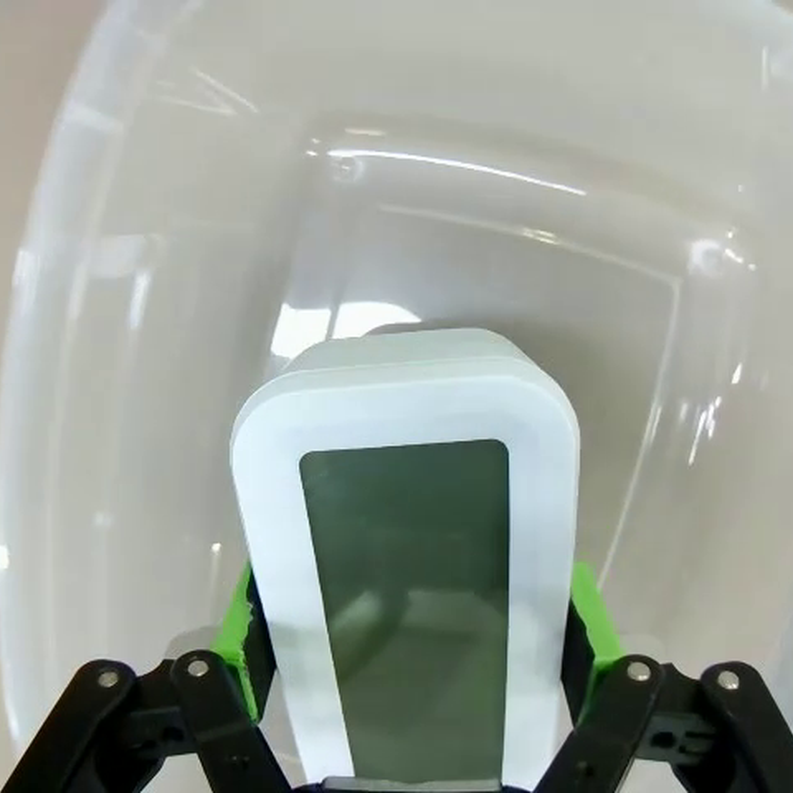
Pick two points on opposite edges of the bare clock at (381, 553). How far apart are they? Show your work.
True span ≈ 6.1 cm
Edges: (250, 548), (571, 561)
Apparent span = √((571 - 250)² + (561 - 548)²) = 321 px
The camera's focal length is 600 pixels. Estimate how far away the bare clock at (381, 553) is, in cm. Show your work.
Distance from the camera = focal length × true span / apparent span = 600 × 6.1 / 321 = 11.4 cm
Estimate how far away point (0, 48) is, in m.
0.184
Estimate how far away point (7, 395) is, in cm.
20.2
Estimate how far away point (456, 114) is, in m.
0.150
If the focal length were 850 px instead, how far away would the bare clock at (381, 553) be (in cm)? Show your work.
Distance from the camera = focal length × true span / apparent span = 850 × 6.1 / 321 = 16.2 cm
